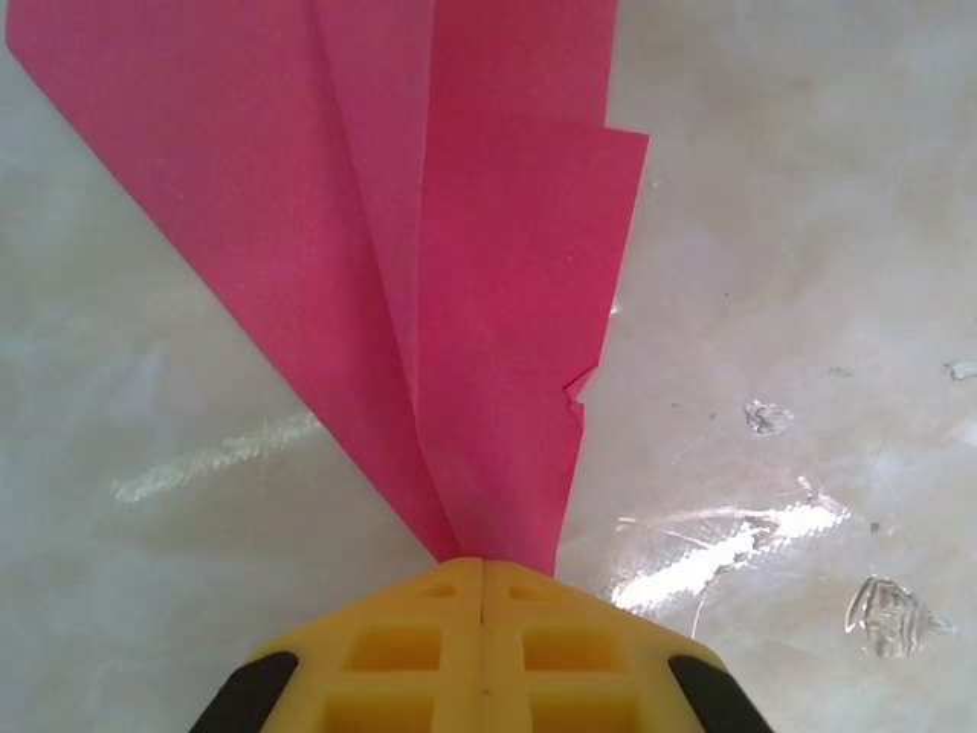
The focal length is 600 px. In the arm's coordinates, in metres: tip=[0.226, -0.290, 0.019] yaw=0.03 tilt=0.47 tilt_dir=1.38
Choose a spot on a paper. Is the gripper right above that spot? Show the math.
Paper: pixel (489, 274)
Going straight down, the gripper lands at: (477, 569)
Gap right in the picture ≈ 0.002 m
Gap up in the picture ≈ 0.051 m
Picture right, in the arm's axes = (cos(yaw), sin(yaw)) = (cos(0.03), sin(0.03)) = (1.000, 0.030)
Picture up, in the arm's axes = (-sin(yaw), cos(yaw)) = (-0.030, 1.000)
Move = gap right * picture right + gap up * picture up = 0.002 * (1.000, 0.030) + 0.051 * (-0.030, 1.000) = (0.000, 0.051) m
Goal = tip + move = (0.226, -0.290) + (0.000, 0.051) = (0.226, -0.239) m
Length of the move = sqrt(0.000^2 + 0.051^2) = 0.051 m
Lined up (within 0.02 m)? 0.051 >= 0.02, so no
